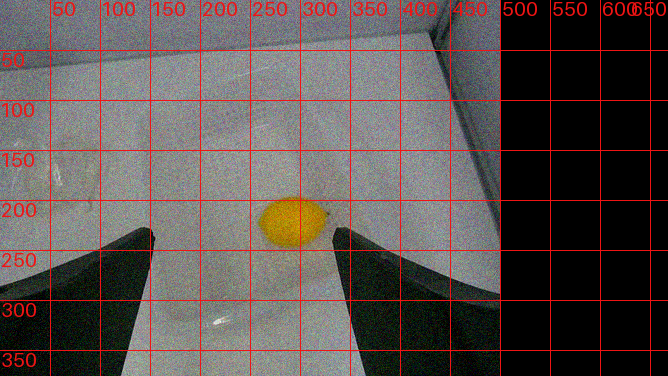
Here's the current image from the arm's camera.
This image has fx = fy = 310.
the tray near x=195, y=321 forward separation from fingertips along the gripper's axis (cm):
1.8
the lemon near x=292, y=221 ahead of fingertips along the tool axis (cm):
14.6
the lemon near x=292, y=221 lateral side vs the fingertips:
right
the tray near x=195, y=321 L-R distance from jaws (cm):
5.2 to the left
